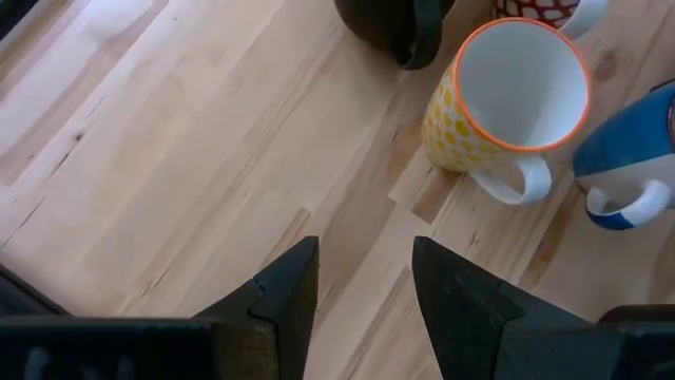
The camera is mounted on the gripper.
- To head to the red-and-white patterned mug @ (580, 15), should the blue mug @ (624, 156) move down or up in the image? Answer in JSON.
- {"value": "up"}
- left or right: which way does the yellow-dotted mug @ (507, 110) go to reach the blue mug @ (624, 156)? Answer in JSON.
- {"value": "right"}
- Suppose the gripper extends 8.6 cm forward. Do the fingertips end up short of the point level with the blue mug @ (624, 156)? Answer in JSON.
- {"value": true}
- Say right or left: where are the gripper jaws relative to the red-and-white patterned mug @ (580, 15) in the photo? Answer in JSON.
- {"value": "left"}
